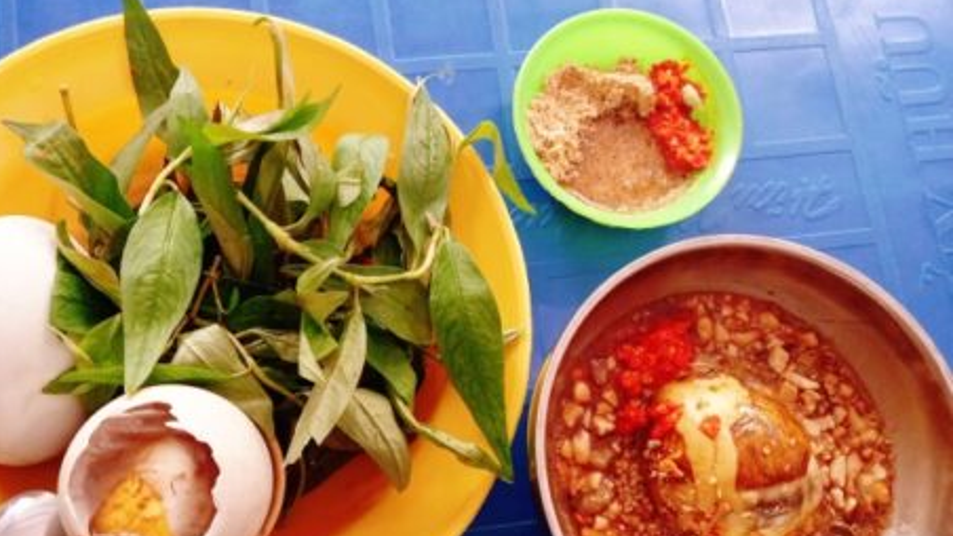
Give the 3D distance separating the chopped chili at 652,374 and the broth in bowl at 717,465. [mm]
36 millimeters

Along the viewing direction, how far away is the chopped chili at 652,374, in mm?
443 millimeters

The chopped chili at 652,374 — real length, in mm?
35 millimeters

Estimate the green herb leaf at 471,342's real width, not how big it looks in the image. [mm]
16 millimeters

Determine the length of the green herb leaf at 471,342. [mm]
64 millimeters

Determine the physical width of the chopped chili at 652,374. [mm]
19 millimeters

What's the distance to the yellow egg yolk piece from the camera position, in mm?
371 millimeters

